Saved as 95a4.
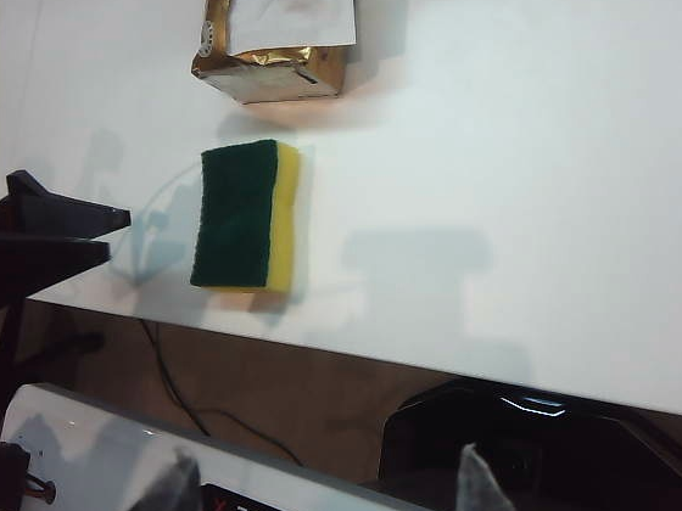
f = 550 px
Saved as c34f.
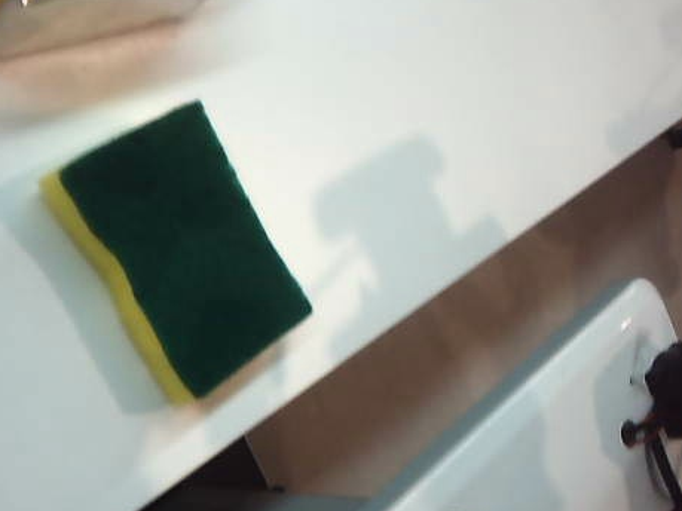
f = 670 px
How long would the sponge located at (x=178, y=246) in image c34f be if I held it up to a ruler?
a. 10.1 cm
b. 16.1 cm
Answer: a
